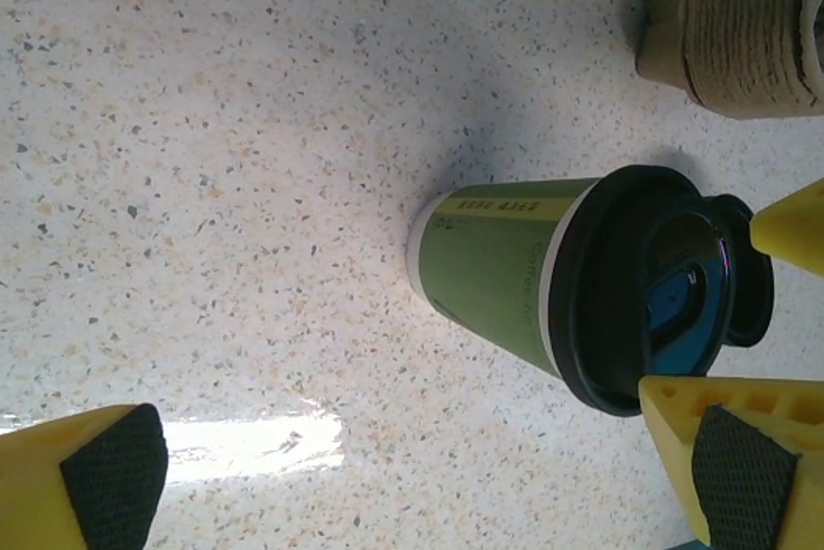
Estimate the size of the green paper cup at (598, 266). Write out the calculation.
Real size: about 11.6 cm
Edge pixels: (470, 187), (722, 342)
Apparent size = sqrt((722 - 470)^2 + (342 - 187)^2) = 296 px
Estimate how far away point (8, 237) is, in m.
0.193
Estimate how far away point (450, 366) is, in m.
0.308
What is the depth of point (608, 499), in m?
0.400
